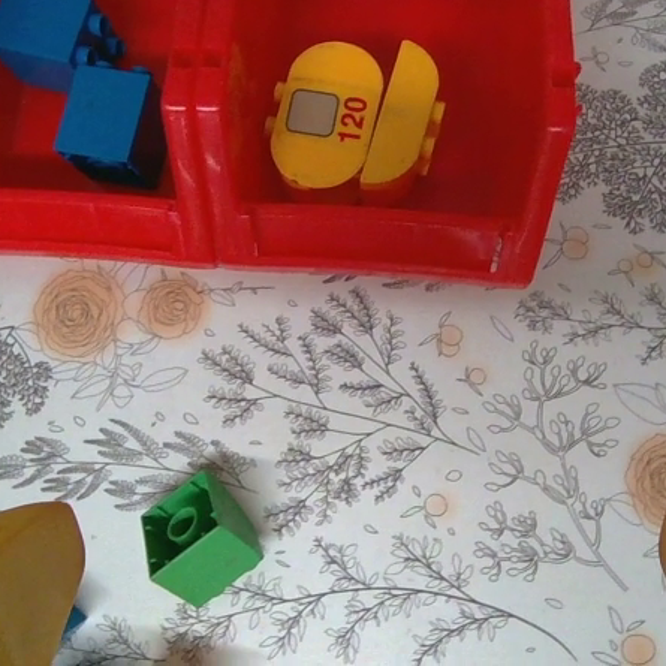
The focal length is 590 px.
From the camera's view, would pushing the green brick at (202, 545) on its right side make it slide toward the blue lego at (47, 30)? yes
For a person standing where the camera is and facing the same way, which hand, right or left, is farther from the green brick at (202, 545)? right
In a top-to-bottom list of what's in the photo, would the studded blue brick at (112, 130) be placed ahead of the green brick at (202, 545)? yes
